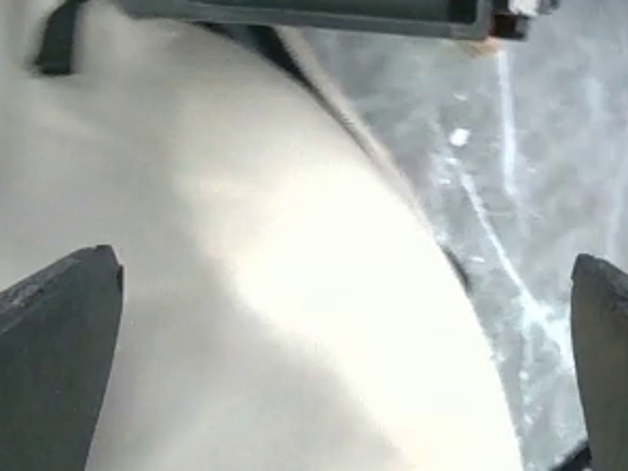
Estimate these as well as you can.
From where the picture was taken, the spot at pixel (330, 203) is about 0.244 metres away.
The segment joining the spot at pixel (330, 203) and the spot at pixel (470, 24) has a length of 0.067 metres.
The depth at the spot at pixel (330, 148) is 0.247 metres.
The spot at pixel (210, 431) and the spot at pixel (330, 148) sit about 0.080 metres from each other.
